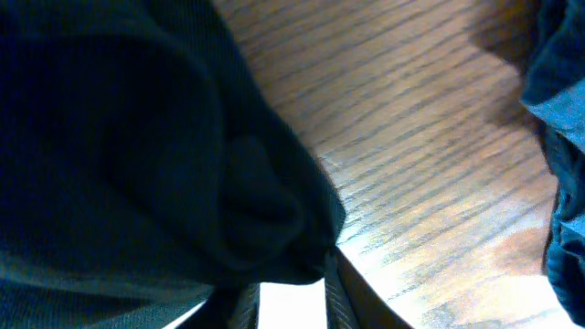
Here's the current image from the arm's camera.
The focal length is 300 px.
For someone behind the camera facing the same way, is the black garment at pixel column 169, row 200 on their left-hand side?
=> yes
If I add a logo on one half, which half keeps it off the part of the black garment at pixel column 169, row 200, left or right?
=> right
